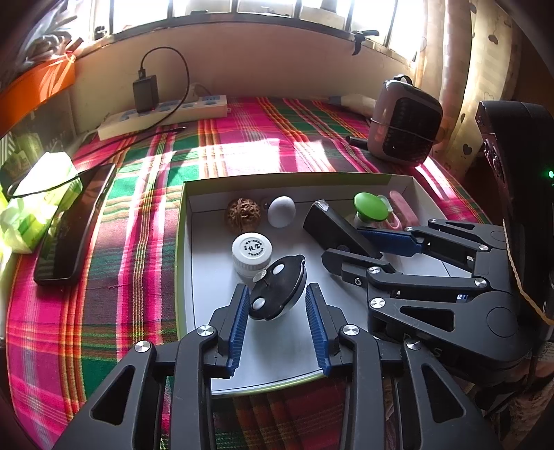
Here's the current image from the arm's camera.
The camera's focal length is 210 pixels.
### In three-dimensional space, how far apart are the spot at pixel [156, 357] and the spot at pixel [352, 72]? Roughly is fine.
~64 cm

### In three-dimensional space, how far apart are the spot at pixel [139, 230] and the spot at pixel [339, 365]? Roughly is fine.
~18 cm

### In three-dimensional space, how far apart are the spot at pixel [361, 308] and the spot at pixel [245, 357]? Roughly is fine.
~9 cm

